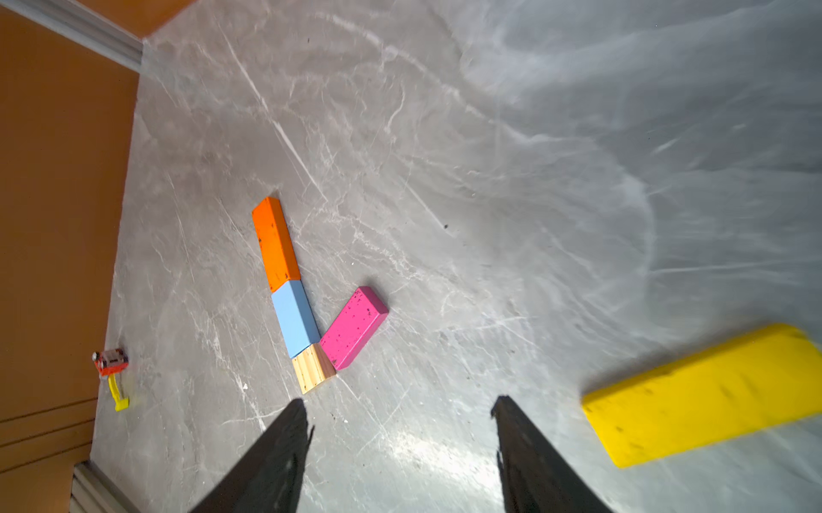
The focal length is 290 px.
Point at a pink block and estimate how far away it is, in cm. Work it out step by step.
Position in the image: (353, 327)
Endpoints: (329, 359), (377, 295)
Span in pixels = sqrt((377 - 329)^2 + (359 - 295)^2) = 80 px
Actual span: about 6.4 cm
Distance = focal length * actual span / span in pixels = 290 * 6.4 / 80 = 23.2 cm
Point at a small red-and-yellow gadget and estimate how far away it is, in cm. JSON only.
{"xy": [111, 360], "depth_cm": 43.8}
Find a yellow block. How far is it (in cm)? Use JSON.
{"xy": [707, 395], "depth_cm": 12.9}
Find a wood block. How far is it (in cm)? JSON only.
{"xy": [313, 368], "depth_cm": 24.4}
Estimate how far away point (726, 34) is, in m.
0.148
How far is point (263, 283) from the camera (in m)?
0.308
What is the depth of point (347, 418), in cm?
24.0
